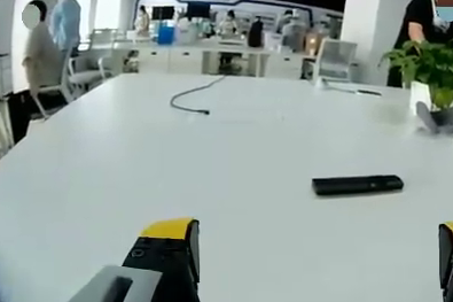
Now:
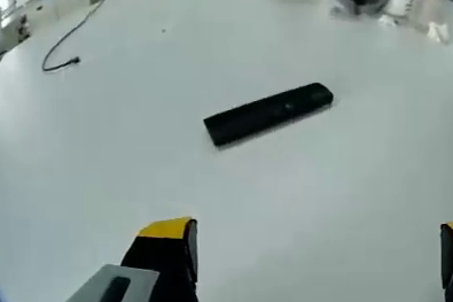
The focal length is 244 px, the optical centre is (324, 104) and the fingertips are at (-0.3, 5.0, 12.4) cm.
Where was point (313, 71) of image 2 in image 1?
[393, 169]
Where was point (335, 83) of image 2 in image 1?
[408, 177]
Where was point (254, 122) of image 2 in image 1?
[347, 187]
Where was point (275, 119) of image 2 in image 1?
[362, 190]
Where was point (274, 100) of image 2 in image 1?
[363, 179]
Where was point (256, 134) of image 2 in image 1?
[346, 197]
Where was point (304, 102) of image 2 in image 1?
[383, 185]
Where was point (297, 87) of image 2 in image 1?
[380, 175]
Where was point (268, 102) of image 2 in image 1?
[359, 179]
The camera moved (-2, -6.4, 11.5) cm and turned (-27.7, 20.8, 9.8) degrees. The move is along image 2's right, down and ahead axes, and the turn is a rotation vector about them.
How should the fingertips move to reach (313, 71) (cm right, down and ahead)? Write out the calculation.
In image 1: (393, 169)
Lens distortion: too large to triangulate
Estimated depth ≈ 35.2 cm
Right of the camera = (x − centre x) × depth ÷ focal length = (313 − 324) × 35.2 ÷ 244 = -1.6 cm
Down from the camera = (y − centre y) × depth ÷ focal length = (71 − 104) × 35.2 ÷ 244 = -4.8 cm
From the fingertips = (right, down, depth) − fingertips = (-1.6, -4.8, 35.2) − (-0.3, 5.0, 12.4) = (-1.3, -9.8, 22.8) cm
Between the fingers? no
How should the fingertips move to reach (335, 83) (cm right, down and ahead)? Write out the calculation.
In image 1: (408, 177)
Lens distortion: too large to triangulate
Estimated depth ≈ 33.9 cm
Right of the camera = (x − centre x) × depth ÷ focal length = (335 − 324) × 33.9 ÷ 244 = 1.5 cm
Down from the camera = (y − centre y) × depth ÷ focal length = (83 − 104) × 33.9 ÷ 244 = -2.9 cm
From the fingertips = (right, down, depth) − fingertips = (1.5, -2.9, 33.9) − (-0.3, 5.0, 12.4) = (1.8, -7.9, 21.5) cm
Between the fingers? no
